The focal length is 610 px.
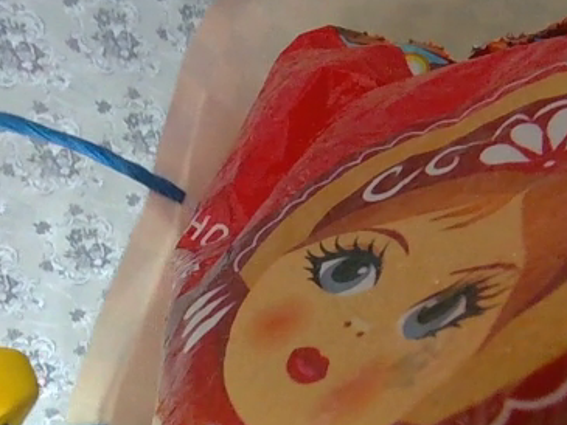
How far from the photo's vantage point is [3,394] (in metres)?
0.171

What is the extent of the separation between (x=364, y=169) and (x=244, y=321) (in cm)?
3.1

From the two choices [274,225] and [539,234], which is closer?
[539,234]

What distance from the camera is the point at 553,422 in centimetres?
4.7

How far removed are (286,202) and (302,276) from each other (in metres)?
0.023

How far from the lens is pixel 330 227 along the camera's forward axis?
8.5cm

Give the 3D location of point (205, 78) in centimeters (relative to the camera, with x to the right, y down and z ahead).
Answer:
(-2.5, -4.3, 20.1)

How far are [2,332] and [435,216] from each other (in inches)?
19.81

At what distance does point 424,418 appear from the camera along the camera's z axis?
0.053 metres

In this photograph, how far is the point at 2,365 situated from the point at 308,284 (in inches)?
5.34

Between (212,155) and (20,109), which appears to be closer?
(212,155)

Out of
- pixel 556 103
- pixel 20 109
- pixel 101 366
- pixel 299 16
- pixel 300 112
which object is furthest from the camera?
pixel 20 109

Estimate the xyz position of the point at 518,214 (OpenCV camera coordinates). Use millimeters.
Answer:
(26, 0, 67)

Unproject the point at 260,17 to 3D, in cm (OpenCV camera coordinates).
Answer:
(-0.8, -6.7, 21.5)

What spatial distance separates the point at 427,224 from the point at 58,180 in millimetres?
491

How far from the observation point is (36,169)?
50.6 centimetres

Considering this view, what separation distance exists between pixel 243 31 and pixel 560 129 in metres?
0.152

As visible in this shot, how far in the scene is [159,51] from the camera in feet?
1.869

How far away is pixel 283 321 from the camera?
0.074 meters

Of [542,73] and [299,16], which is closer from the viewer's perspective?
[542,73]

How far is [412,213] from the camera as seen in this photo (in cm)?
7.8

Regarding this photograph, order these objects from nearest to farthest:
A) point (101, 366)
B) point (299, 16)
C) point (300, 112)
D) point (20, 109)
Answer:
point (300, 112), point (101, 366), point (299, 16), point (20, 109)

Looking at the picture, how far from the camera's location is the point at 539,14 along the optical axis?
0.643ft
